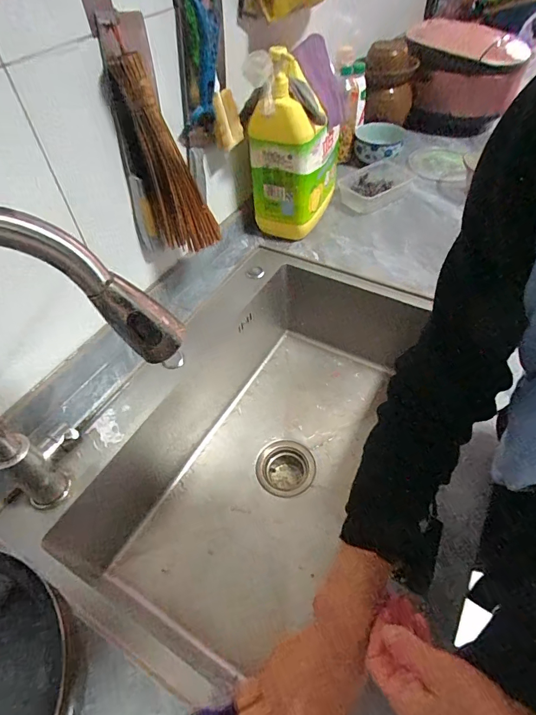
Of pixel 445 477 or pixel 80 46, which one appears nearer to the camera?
pixel 445 477

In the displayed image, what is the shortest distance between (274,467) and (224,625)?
0.285 metres

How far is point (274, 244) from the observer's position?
0.858 meters

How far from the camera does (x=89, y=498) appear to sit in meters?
0.562

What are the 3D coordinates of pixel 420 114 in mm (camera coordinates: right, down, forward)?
(393, -628, 1046)

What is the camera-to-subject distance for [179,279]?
0.761 meters

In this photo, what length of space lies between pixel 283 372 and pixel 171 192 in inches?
17.04

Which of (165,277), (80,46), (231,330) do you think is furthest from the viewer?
(231,330)

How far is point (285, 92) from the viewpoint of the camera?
0.671m

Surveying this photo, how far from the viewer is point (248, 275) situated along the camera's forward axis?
80.2cm

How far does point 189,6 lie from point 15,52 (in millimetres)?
276

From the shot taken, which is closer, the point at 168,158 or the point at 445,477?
the point at 445,477

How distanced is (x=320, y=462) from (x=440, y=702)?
0.472m

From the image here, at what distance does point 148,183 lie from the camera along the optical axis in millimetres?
600

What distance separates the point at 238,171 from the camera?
79.1 centimetres

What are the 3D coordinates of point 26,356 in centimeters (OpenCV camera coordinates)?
(-32.7, -0.1, 54.8)

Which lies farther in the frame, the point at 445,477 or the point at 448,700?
the point at 445,477

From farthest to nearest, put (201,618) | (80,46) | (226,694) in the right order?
(201,618)
(80,46)
(226,694)

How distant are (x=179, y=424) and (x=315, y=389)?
305mm

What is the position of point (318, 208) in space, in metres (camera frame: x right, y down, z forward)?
(0.104, -0.311, 0.845)

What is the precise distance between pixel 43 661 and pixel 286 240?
756mm

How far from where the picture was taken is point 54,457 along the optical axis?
1.668ft

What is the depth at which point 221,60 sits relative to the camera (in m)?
0.683
